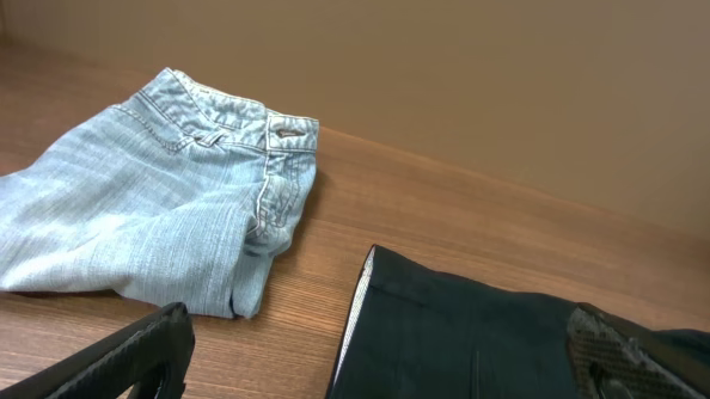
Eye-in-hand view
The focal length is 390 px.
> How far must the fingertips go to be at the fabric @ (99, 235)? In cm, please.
24.9 cm
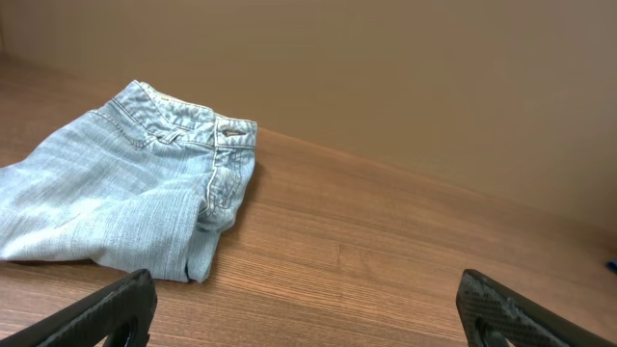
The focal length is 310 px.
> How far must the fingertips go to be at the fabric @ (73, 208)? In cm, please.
28.2 cm
